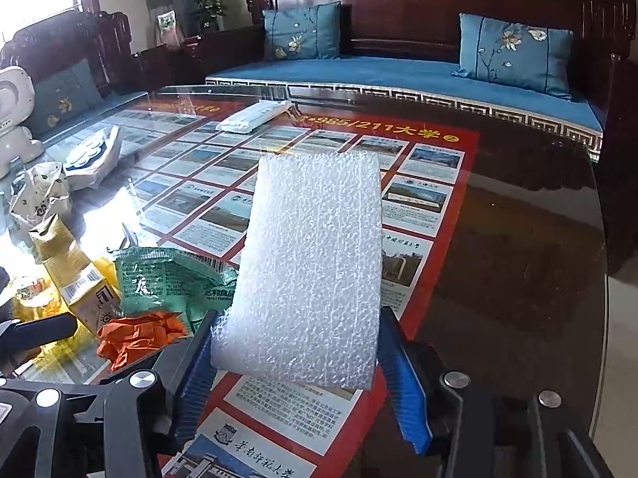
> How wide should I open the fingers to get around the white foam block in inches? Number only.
1.9
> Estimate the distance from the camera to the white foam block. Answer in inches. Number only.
4.4
